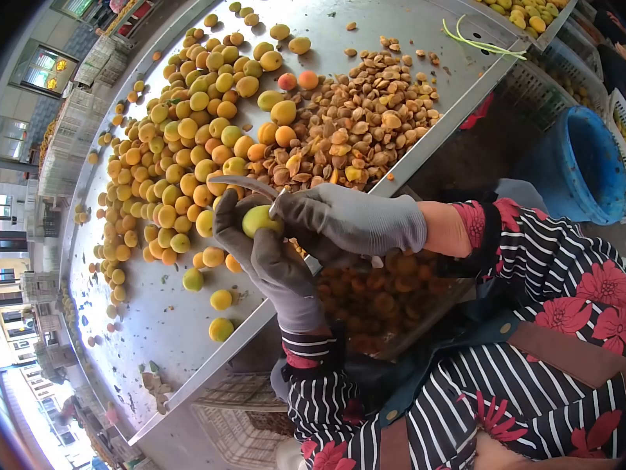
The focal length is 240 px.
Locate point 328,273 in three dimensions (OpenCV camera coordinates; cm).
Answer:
(3.9, 9.5, 59.5)

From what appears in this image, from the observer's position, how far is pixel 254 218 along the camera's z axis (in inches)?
8.88

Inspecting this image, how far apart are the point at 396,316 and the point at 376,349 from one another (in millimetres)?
103

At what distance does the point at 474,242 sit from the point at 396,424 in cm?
21.3

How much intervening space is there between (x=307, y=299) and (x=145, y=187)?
535 mm

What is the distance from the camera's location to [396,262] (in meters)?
0.486

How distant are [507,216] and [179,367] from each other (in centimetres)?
74.1

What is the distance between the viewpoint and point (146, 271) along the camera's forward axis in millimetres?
535

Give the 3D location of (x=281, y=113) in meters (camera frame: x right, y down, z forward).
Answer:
(-0.056, -0.206, 0.372)

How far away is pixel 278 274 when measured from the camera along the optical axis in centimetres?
20.7

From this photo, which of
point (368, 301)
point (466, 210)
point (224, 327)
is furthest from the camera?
point (368, 301)

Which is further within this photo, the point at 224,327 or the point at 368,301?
the point at 368,301

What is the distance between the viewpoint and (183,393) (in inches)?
16.94

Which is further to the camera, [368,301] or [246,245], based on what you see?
[368,301]

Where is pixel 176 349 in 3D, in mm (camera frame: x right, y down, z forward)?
(-355, 290, 497)

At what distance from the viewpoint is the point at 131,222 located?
0.560m

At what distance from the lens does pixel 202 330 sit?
46.3 cm

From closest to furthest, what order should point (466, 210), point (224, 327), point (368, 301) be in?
point (466, 210)
point (224, 327)
point (368, 301)

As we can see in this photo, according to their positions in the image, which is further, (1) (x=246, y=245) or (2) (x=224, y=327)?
(2) (x=224, y=327)

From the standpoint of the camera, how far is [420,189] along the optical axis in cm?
71.2

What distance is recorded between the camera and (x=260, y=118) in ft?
1.453

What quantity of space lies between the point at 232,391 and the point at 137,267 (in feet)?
1.854

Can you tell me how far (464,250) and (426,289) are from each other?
31.6cm
